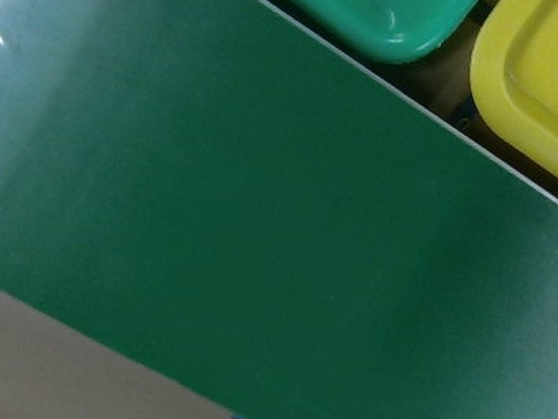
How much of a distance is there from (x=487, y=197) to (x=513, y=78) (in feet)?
0.267

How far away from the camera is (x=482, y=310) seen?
25.5 centimetres

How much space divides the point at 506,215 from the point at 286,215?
87 mm

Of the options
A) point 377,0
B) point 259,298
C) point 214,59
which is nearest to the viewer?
point 214,59

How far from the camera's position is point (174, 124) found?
0.240 m

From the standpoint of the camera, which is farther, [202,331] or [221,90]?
[202,331]

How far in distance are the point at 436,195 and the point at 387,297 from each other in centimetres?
4.7

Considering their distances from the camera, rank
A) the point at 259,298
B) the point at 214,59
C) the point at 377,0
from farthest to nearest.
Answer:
1. the point at 377,0
2. the point at 259,298
3. the point at 214,59

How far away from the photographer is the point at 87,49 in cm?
23.4

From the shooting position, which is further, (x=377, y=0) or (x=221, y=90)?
(x=377, y=0)

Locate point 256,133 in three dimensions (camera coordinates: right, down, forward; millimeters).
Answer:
(-8, -28, 239)

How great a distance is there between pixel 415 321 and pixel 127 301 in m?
0.118

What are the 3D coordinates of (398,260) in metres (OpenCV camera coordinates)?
(0.048, 0.020, 0.251)

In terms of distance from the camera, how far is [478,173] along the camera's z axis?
9.40 inches

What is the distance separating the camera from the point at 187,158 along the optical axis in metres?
0.243

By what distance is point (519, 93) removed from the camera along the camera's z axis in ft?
0.929

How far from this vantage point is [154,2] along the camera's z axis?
228mm

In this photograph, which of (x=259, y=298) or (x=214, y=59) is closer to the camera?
(x=214, y=59)

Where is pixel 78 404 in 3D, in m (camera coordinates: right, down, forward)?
(-0.112, 0.109, 0.360)

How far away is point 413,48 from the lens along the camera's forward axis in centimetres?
26.4

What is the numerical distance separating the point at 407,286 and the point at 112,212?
120 millimetres

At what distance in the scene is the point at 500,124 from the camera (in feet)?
0.890

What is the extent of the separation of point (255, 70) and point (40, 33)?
76mm
